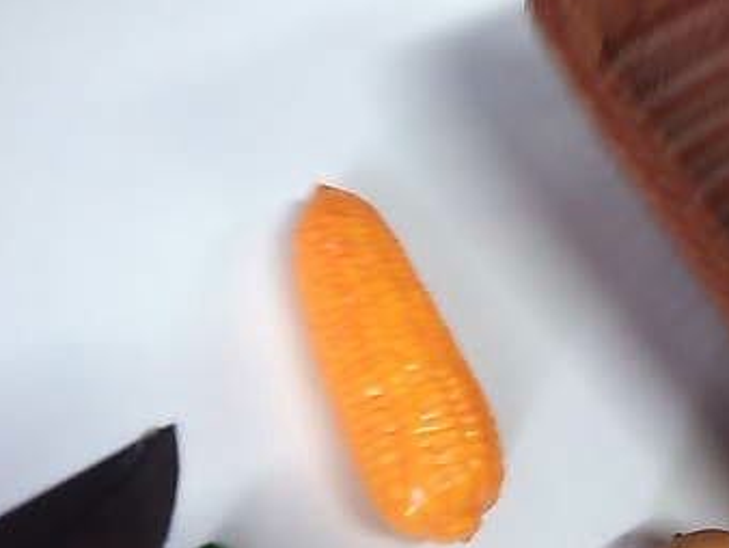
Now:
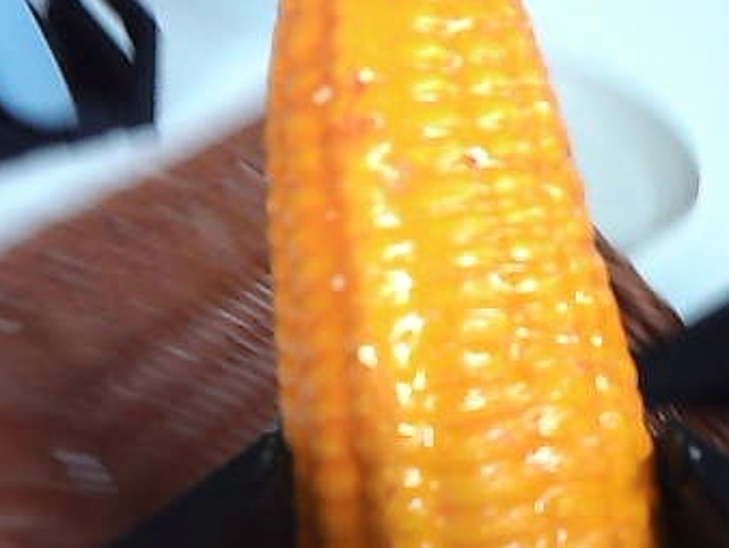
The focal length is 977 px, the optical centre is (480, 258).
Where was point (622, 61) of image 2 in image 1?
out of view
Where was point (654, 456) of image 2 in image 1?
on the gripper
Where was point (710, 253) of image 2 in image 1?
out of view
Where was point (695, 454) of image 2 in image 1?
on the gripper
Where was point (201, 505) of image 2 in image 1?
on the gripper
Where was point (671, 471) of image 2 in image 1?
on the gripper
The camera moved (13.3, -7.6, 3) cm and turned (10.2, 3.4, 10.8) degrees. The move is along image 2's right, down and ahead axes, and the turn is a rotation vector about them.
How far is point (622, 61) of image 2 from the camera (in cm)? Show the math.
Same point in image 1: out of view, so can't triangulate
Estimated depth: about 80.6 cm
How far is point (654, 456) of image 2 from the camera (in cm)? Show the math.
Same point in image 1: it moves with the camera, so can't triangulate
Estimated depth: about 12.6 cm
